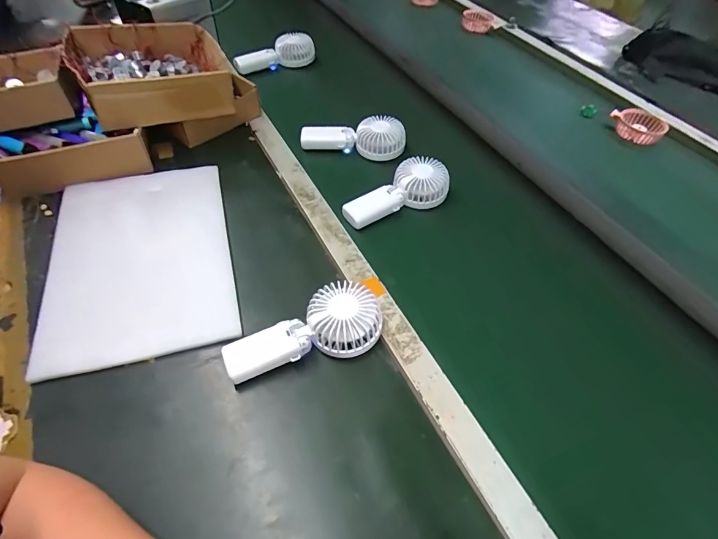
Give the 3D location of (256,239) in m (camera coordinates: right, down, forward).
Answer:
(-0.160, -0.046, 0.632)

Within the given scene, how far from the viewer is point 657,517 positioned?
620 millimetres

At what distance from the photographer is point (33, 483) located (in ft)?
1.057

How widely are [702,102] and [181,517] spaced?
1224mm

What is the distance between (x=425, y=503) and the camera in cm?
38.5

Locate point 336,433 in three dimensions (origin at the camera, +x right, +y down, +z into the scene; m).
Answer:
(-0.024, 0.168, 0.414)

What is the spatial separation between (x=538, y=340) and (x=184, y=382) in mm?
585

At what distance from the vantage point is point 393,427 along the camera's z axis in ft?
1.382

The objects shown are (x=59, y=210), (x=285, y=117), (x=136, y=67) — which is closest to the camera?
(x=59, y=210)

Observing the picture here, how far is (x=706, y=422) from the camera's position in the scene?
637 millimetres

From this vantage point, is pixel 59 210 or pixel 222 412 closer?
pixel 222 412

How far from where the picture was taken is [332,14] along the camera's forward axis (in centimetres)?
101.6

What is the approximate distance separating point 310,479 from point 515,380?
1.576ft

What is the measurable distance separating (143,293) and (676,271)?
907 millimetres

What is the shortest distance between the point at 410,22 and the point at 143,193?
986 mm

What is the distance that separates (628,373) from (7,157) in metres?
1.004

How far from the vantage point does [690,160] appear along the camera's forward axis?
75.3 cm

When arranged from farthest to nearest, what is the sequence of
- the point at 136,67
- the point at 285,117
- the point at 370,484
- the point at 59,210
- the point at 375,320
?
1. the point at 285,117
2. the point at 136,67
3. the point at 59,210
4. the point at 375,320
5. the point at 370,484

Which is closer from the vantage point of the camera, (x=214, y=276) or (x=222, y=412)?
(x=222, y=412)

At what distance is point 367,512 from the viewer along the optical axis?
37.7 cm

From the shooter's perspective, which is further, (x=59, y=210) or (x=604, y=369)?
(x=604, y=369)

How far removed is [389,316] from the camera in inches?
19.86

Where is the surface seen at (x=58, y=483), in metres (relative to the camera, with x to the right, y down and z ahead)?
(-0.247, 0.176, 0.331)
